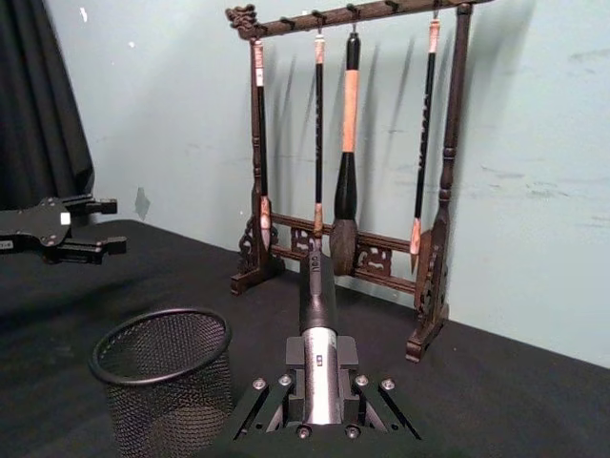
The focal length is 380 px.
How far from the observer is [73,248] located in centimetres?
37.0

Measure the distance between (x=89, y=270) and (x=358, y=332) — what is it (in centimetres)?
44.7

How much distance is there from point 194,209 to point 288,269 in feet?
0.824

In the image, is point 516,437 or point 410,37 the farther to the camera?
point 410,37

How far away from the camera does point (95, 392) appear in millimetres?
333

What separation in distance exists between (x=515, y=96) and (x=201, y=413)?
37.7 cm

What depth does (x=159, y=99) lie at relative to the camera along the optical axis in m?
0.714

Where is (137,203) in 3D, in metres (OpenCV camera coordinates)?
(-0.380, -0.059, 0.862)

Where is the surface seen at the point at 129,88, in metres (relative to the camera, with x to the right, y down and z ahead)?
(-0.358, -0.291, 0.769)

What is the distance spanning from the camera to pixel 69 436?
28.7cm

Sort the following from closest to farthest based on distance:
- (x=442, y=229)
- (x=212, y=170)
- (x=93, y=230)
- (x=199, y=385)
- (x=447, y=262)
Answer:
(x=199, y=385) → (x=442, y=229) → (x=447, y=262) → (x=212, y=170) → (x=93, y=230)

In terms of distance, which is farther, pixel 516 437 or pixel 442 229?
pixel 442 229

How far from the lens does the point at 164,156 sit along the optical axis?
74.9cm

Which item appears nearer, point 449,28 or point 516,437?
point 516,437

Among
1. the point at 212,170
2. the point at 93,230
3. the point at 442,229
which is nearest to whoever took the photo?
the point at 442,229

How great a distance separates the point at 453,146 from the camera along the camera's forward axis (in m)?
0.344

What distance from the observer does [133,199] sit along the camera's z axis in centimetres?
87.1

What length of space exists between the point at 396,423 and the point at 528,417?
251mm

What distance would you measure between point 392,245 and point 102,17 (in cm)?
76.9

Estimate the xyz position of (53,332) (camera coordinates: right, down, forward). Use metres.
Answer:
(-0.285, 0.118, 0.426)

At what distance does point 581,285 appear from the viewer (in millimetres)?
353

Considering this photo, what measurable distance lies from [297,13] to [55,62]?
2.363 ft

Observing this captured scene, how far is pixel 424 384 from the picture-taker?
1.116 ft
